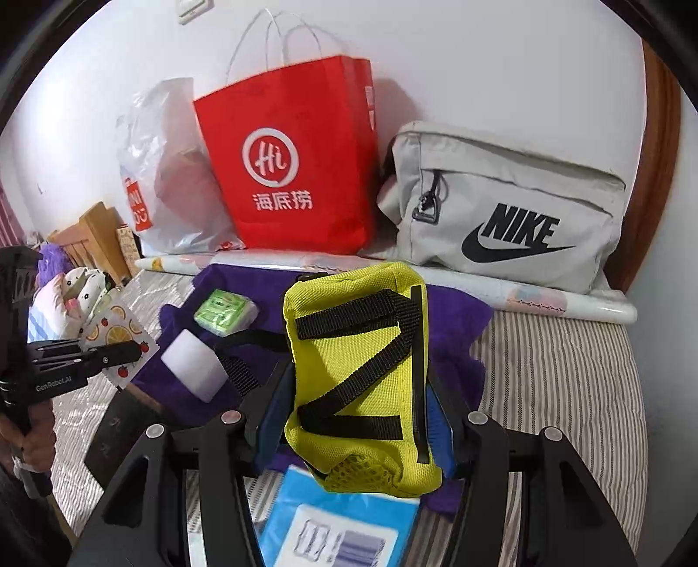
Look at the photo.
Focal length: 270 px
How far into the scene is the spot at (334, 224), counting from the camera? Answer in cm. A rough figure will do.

Close to 35 cm.

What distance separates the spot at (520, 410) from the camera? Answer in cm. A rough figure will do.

That's 21 cm.

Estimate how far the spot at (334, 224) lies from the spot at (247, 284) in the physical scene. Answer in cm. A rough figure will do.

14 cm or so.

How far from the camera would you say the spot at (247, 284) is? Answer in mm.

336 mm.

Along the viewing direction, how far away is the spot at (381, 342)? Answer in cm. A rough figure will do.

Somewhere near 11 cm.

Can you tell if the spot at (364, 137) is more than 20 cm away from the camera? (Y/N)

Y

